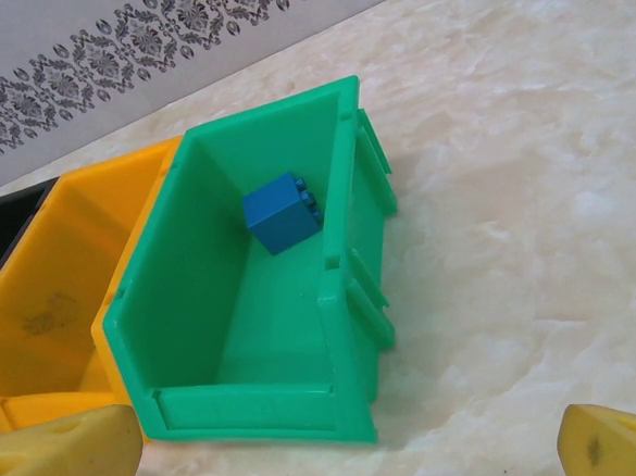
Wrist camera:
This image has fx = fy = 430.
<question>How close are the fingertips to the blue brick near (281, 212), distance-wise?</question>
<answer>It's 19.1 cm.</answer>
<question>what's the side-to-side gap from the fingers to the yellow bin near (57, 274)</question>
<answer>20.2 cm to the left to line up with the yellow bin near (57, 274).</answer>
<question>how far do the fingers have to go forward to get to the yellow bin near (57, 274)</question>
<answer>19.5 cm ahead.</answer>
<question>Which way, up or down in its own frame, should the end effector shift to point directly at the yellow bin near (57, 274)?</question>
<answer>In the tool frame, pointing straight at the yellow bin near (57, 274) requires the gripper to move down.</answer>
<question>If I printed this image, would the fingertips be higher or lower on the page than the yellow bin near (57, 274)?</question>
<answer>In the image, the fingertips appear lower than the yellow bin near (57, 274).</answer>
